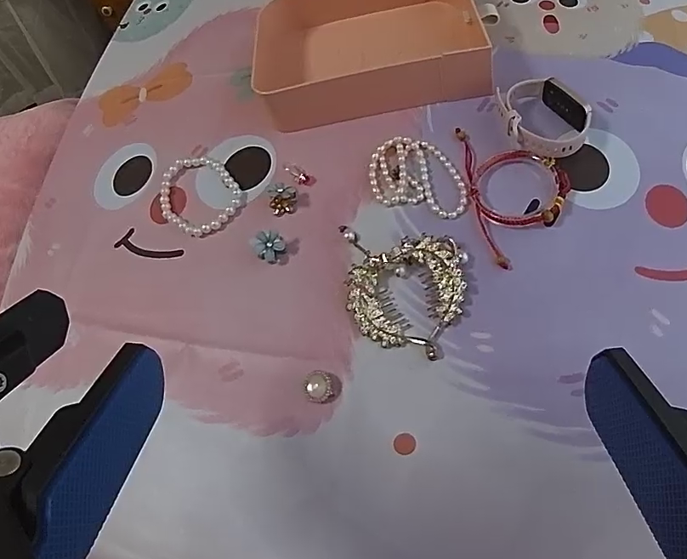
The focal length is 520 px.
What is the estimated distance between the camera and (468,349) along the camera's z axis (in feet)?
0.978

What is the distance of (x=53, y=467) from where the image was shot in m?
0.071

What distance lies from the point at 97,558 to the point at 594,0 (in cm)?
60.4

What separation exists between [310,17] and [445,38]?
12.7 centimetres

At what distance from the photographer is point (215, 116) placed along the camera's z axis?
426 millimetres

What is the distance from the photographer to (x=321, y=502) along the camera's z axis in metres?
0.283

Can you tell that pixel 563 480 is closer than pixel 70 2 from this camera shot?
Yes

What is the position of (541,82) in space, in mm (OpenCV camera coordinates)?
(142, -140, 337)

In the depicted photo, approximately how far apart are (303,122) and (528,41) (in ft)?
0.652

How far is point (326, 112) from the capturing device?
37.9 centimetres

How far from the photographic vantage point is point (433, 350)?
0.302m

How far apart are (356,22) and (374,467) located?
0.368 meters

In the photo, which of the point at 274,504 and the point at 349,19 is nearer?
the point at 274,504

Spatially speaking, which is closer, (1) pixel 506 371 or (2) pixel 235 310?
(1) pixel 506 371

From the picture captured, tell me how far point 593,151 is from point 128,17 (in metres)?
0.541

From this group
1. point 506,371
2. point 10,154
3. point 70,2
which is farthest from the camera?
point 70,2

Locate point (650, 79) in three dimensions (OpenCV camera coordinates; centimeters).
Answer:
(24.2, -15.2, 33.8)

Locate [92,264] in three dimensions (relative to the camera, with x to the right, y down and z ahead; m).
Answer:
(-0.206, -0.007, 0.394)

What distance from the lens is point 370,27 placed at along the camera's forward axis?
424 millimetres

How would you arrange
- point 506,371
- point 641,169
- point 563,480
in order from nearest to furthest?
point 563,480, point 506,371, point 641,169

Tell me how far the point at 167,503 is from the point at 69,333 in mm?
158

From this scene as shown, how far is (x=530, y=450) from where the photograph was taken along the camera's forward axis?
0.875ft

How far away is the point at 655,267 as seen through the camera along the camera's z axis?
11.23 inches
